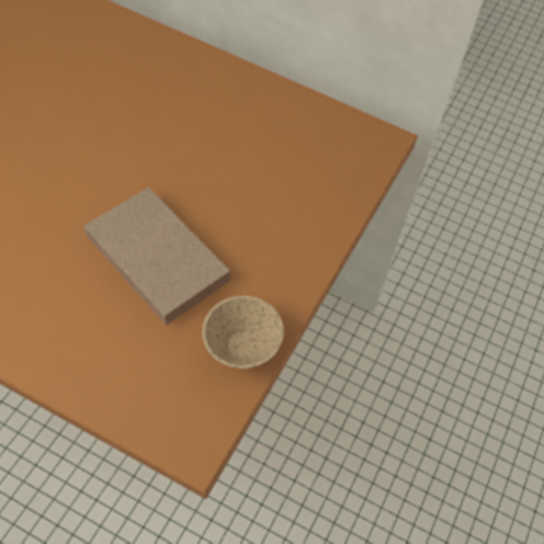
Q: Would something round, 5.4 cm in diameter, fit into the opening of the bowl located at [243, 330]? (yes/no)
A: yes
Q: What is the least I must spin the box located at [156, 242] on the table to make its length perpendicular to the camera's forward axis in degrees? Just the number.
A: 49
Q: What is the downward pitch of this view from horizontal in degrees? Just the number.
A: 58
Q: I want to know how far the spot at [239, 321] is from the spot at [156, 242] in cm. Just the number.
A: 15.4
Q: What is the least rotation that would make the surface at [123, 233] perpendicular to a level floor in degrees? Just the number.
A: 90
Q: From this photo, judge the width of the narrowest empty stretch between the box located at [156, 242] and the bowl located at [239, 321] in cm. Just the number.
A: 4.0
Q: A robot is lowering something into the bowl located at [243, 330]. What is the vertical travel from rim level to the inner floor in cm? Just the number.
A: 3.9
